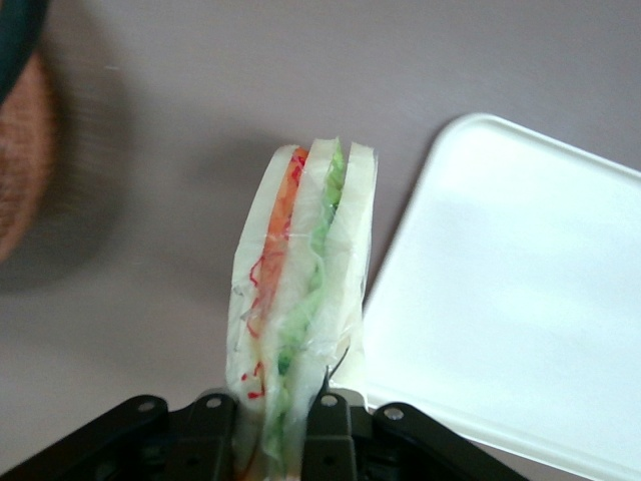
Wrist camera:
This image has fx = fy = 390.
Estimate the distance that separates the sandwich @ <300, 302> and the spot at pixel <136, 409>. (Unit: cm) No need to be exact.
approx. 5 cm
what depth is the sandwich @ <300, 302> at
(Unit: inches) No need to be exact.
approx. 5 in
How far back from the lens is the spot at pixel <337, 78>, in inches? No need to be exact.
approx. 11 in
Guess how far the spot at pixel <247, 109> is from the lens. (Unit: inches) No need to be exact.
approx. 12 in
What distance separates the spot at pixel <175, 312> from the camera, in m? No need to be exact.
approx. 0.35 m
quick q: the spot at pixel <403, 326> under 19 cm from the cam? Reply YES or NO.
NO
